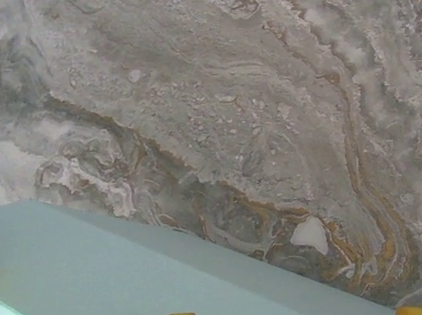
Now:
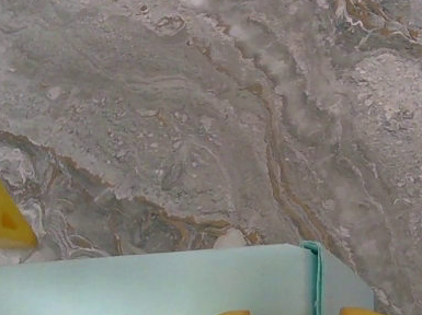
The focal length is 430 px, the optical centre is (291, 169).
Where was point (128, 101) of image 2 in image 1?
[206, 85]
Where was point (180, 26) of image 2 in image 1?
[254, 9]
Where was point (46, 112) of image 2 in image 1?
[129, 94]
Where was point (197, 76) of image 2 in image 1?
[274, 62]
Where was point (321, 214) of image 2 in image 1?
[399, 208]
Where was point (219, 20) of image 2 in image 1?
[294, 3]
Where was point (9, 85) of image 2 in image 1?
[92, 67]
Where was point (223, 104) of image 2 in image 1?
[300, 92]
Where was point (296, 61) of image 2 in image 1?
[374, 49]
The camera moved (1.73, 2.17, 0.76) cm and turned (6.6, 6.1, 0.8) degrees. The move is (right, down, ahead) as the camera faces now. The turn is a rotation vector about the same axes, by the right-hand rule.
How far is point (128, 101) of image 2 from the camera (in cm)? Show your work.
Same point in image 1: (206, 85)
Lens distortion: small
Corrected for the turn = (206, 85) rotated by (-6.6, -6.1, -0.8) degrees = (158, 136)
Disparity in y = 136 - 101 = 35 px
Pixels from centre = 136 - 169 = -33 px
Depth = (focal length · move down - pixels from centre · move ahead) / disparity = (430 · 2.17 - (-33) · 0.76) / 35 = (933.1 - (-25.08)) / 35 = 958.18 / 35 = 27.4 cm
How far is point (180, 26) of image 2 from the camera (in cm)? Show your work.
Same point in image 1: (254, 9)
Lens distortion: small
Corrected for the turn = (254, 9) rotated by (-6.6, -6.1, -0.8) degrees = (208, 62)
Disparity in y = 62 - 26 = 36 px
Pixels from centre = 62 - 169 = -107 px
Depth = (focal length · move down - pixels from centre · move ahead) / disparity = (430 · 2.17 - (-107) · 0.76) / 36 = (933.1 - (-81.32)) / 36 = 1014.42 / 36 = 28.2 cm
